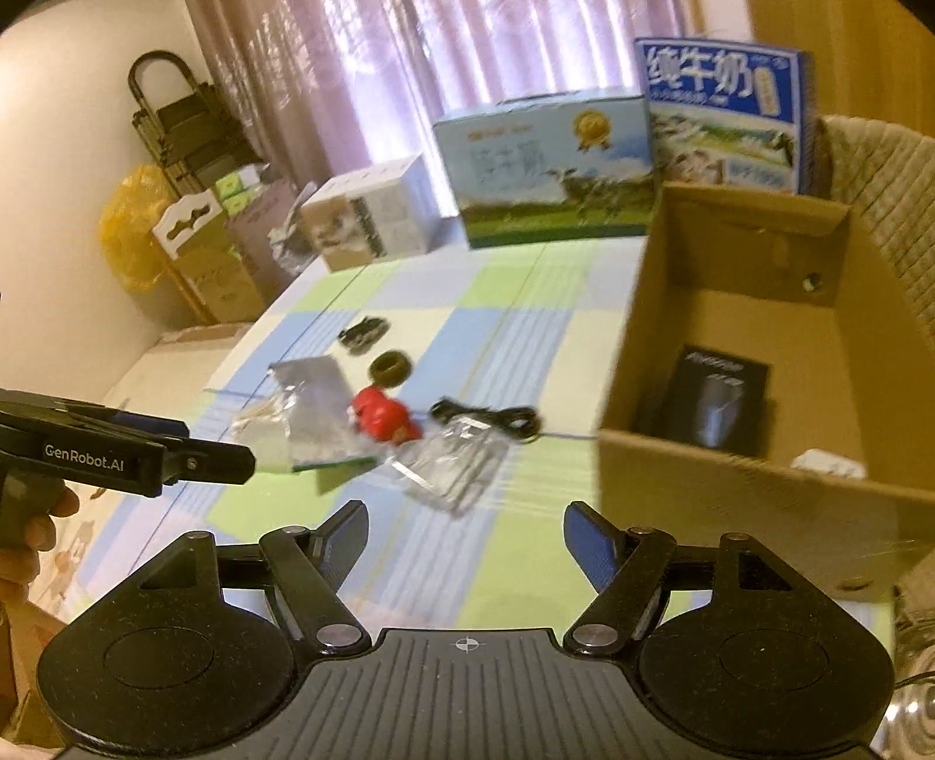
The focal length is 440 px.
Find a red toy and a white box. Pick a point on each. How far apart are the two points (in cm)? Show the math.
Red toy: pixel (384, 420), depth: about 37.3 cm
White box: pixel (378, 212), depth: about 60.1 cm
Offset in the image plane: about 30.7 cm
Depth offset = 60.1 - 37.3 = 22.8 cm
Distance = sqrt(offset in the image plane^2 + depth offset^2) = sqrt(30.7^2 + 22.8^2) = 38.2 cm
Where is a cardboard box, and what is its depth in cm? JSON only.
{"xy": [553, 167], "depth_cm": 49.6}
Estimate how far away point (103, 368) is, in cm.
129.3
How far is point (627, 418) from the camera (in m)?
0.271
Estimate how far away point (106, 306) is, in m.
1.255
